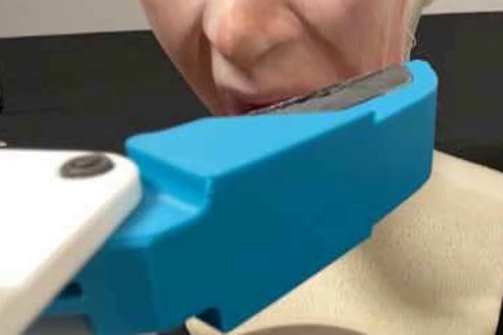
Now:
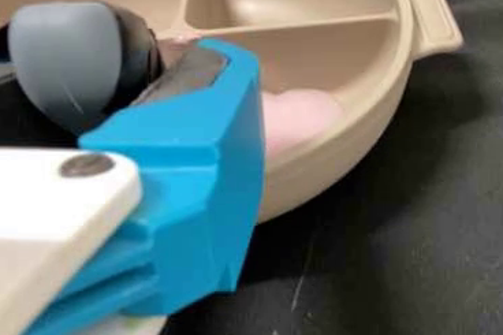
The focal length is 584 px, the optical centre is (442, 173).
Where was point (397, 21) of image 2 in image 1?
out of view
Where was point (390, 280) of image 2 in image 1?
out of view
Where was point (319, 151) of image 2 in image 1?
out of view
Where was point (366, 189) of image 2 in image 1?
out of view
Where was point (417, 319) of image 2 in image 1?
out of view
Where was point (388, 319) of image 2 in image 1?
out of view
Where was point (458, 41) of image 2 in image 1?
out of view
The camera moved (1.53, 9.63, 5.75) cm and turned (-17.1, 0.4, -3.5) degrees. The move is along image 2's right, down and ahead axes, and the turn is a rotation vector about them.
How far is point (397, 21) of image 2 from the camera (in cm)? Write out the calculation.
Same point in image 1: out of view, so can't triangulate
Depth by eye ≈ 22.5 cm
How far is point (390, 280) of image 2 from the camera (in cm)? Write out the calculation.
Same point in image 1: out of view, so can't triangulate
Depth by eye ≈ 20.1 cm
